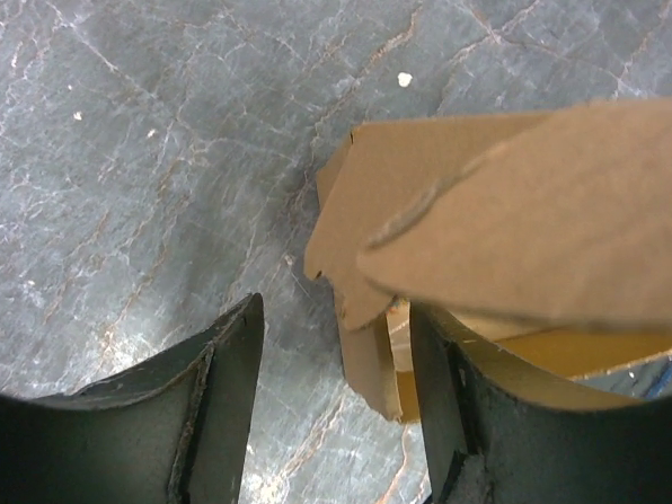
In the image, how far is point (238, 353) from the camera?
113mm

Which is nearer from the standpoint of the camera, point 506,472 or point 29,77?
point 506,472

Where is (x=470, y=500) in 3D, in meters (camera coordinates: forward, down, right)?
(0.083, 0.047, 0.025)

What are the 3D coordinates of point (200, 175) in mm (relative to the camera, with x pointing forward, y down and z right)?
(176, -31, -54)

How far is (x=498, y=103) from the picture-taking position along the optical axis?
215 mm

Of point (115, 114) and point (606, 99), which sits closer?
point (115, 114)

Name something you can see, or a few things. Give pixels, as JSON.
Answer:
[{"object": "paper box", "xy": [515, 204]}]

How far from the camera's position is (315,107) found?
0.190 metres

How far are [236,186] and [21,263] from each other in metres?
0.082

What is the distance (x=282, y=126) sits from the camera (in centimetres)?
18.6

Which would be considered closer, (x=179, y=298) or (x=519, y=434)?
(x=519, y=434)

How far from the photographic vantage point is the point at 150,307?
0.560ft

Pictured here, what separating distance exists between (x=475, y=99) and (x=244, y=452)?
0.598 feet

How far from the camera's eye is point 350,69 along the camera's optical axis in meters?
0.194

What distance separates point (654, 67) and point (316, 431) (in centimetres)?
26.7

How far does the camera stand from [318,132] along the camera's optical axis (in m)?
0.190

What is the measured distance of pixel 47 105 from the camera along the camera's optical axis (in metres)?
0.162

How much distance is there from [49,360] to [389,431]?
139mm
